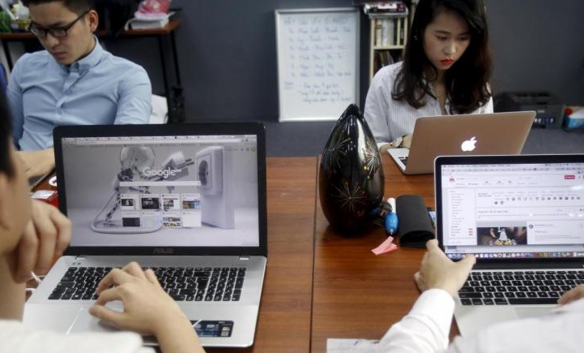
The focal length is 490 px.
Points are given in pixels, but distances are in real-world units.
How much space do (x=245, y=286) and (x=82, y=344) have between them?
52 cm

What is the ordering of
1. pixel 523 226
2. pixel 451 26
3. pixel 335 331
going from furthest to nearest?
pixel 451 26 → pixel 523 226 → pixel 335 331

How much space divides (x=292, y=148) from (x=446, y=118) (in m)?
2.30

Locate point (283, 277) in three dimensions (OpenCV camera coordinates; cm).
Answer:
(-2, 22, 107)

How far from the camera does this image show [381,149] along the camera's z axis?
1.79m

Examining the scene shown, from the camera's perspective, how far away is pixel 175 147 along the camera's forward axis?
1.05m

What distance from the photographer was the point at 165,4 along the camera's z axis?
11.7ft

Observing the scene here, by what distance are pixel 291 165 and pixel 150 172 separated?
667 mm

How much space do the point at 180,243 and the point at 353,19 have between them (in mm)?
3149

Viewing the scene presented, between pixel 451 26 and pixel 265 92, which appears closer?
pixel 451 26

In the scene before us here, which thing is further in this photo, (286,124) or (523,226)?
(286,124)

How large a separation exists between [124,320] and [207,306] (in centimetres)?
17

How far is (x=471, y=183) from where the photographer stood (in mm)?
1080

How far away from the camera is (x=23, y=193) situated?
22.5 inches

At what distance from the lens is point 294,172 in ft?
5.24

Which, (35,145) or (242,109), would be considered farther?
(242,109)

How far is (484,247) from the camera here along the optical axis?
107cm

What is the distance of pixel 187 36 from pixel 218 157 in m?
3.09

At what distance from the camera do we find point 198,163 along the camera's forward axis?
1.05m

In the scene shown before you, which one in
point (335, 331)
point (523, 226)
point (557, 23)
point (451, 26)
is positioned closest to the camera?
point (335, 331)

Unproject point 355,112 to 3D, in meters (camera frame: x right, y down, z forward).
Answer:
(0.15, -0.16, 1.21)

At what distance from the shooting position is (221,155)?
3.43 ft

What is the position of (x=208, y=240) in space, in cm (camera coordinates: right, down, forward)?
(-19, 14, 107)
